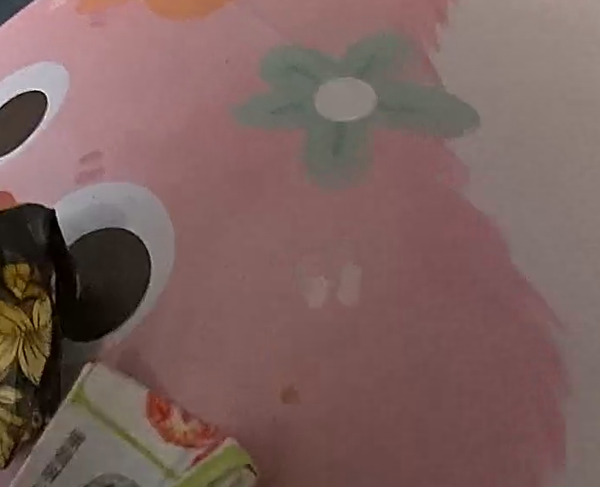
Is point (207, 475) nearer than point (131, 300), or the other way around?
point (207, 475)

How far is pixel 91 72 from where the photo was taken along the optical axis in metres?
0.218

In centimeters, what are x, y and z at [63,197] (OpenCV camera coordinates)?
(-8.7, -2.0, 18.3)

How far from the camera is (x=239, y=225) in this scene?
15.9 cm

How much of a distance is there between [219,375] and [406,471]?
5.6 cm

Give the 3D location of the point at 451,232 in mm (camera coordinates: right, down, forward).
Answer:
(43, -5, 144)

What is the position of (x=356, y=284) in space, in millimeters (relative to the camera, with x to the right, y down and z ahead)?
(15, 11, 142)

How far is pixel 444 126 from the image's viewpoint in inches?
6.38

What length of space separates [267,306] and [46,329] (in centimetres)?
6.0

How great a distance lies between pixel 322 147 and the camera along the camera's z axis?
6.56 inches

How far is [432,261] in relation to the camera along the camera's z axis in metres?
0.141

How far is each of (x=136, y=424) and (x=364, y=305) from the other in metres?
0.067

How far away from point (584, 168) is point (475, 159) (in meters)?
0.036

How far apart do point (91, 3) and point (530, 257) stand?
0.799 feet

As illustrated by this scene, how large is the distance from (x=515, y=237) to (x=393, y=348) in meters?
0.048

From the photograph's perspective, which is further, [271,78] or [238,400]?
[271,78]

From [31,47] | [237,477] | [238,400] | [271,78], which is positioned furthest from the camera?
[31,47]

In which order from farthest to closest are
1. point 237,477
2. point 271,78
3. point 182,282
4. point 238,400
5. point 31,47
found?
1. point 31,47
2. point 271,78
3. point 182,282
4. point 238,400
5. point 237,477

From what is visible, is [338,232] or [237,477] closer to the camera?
[237,477]

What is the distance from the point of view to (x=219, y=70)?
195 millimetres

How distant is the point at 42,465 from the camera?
0.361ft

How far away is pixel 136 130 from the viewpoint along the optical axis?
190 mm

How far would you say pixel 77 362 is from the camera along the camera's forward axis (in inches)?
5.82
